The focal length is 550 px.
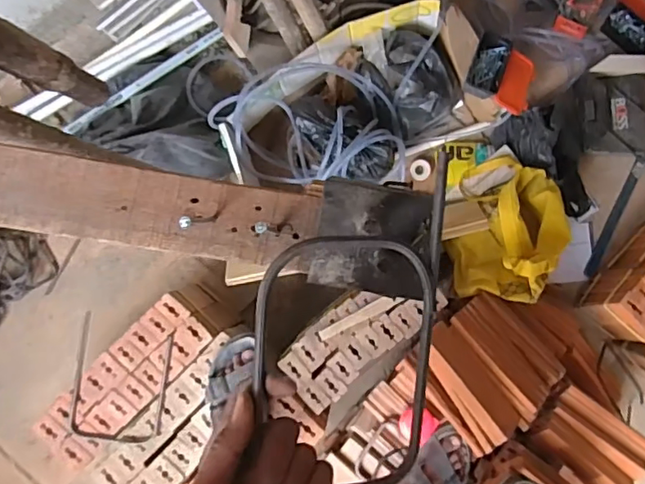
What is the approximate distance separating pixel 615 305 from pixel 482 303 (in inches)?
11.80

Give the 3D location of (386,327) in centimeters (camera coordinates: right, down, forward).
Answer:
(13.7, 16.8, 113.3)

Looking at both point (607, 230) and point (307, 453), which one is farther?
point (607, 230)

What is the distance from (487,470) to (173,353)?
68.7 cm

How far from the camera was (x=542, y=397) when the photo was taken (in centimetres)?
106.0

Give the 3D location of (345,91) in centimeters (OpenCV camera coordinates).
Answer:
(5.9, -36.1, 127.2)

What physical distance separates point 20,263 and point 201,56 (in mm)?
617

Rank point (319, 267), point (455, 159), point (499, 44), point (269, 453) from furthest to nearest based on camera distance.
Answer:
point (455, 159), point (499, 44), point (319, 267), point (269, 453)

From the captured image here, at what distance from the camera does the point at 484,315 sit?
3.656ft

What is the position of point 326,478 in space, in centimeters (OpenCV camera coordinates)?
(0.7, 14.2, 36.2)

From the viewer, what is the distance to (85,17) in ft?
4.509

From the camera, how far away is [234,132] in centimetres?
112.2

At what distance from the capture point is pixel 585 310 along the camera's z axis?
1.285m

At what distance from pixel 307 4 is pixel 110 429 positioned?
890mm

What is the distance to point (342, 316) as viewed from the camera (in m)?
1.143

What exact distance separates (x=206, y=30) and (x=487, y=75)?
27.50 inches

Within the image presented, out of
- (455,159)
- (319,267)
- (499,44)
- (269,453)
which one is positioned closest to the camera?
(269,453)

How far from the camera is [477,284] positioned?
1196 millimetres

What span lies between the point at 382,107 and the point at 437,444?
71.8 cm

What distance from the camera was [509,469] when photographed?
101.6 cm

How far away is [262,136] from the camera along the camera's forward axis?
4.124ft

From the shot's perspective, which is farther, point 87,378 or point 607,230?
point 607,230

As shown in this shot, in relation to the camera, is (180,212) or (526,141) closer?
(180,212)
